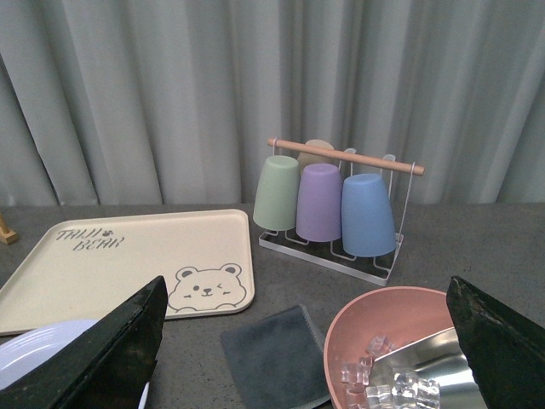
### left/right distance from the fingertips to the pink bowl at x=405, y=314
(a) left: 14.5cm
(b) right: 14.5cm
b

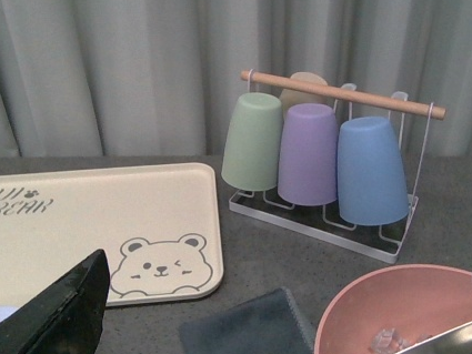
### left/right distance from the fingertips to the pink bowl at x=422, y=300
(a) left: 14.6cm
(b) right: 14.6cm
b

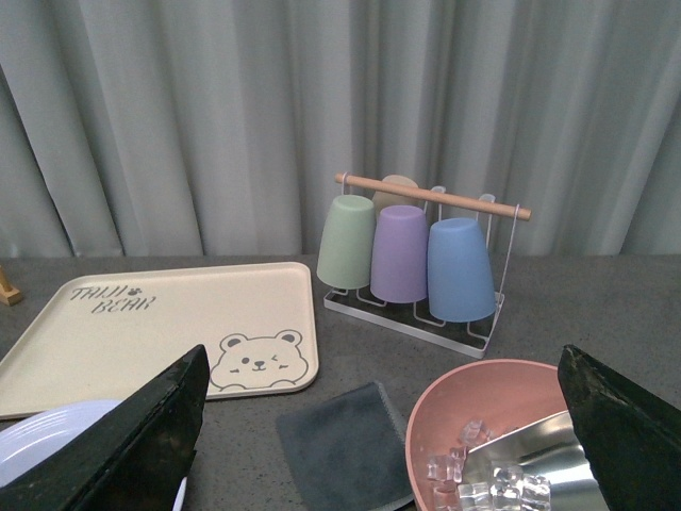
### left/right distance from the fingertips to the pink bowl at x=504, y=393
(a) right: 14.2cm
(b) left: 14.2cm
a

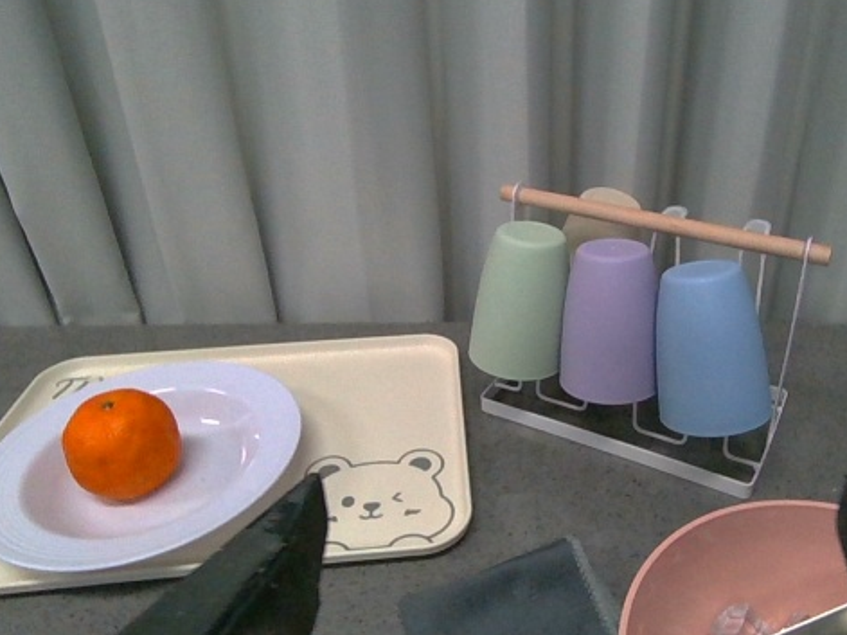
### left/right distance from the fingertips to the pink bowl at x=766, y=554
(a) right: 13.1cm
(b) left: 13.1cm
a

